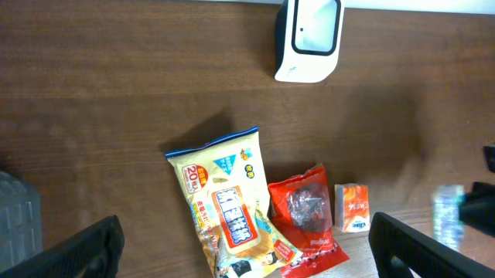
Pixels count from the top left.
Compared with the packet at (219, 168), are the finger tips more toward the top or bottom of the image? bottom
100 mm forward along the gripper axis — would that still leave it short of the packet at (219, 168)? yes
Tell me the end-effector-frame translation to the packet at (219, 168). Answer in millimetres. left: 41 mm, down: 119 mm, forward: 227 mm
